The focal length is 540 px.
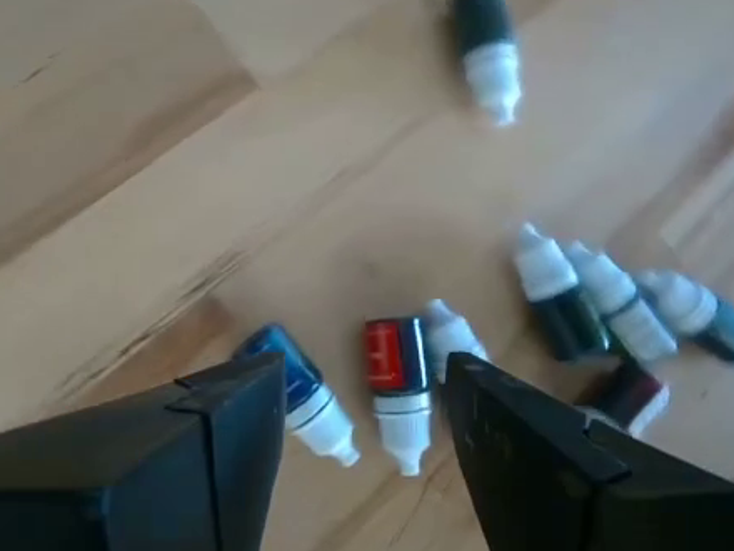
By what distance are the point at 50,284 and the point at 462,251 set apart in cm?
13.5

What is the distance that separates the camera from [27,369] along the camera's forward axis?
0.152m

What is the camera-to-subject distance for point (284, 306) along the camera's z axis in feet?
0.575

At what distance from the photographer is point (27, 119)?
16.0 centimetres

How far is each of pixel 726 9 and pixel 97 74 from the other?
256 mm

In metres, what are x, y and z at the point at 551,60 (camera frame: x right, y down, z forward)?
(0.070, -0.083, 0.215)

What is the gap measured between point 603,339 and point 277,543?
0.124 metres

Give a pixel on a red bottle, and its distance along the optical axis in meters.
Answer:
[399,368], 0.168 meters

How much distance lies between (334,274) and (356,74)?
0.072 metres

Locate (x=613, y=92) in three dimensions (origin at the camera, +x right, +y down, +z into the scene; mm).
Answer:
(96, -72, 221)

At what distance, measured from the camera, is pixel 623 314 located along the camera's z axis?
18.9 centimetres

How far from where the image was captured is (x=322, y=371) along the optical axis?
0.176 m

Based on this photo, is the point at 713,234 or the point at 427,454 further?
the point at 713,234

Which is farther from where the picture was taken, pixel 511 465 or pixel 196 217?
pixel 196 217

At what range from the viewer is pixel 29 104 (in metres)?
0.161

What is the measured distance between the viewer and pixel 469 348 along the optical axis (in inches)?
6.91

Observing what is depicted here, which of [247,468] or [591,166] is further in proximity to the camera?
[591,166]

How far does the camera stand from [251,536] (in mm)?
77
